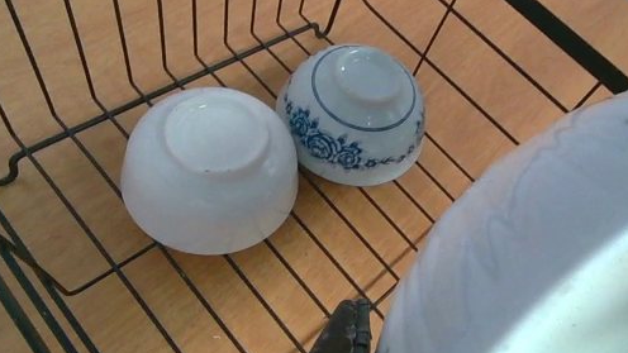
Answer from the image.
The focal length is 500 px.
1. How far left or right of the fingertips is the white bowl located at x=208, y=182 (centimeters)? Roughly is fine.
My estimate is 10cm left.
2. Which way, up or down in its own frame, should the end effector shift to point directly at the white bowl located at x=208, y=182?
Go down.
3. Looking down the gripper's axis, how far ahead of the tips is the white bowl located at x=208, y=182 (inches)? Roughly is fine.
The white bowl located at x=208, y=182 is 7in ahead.
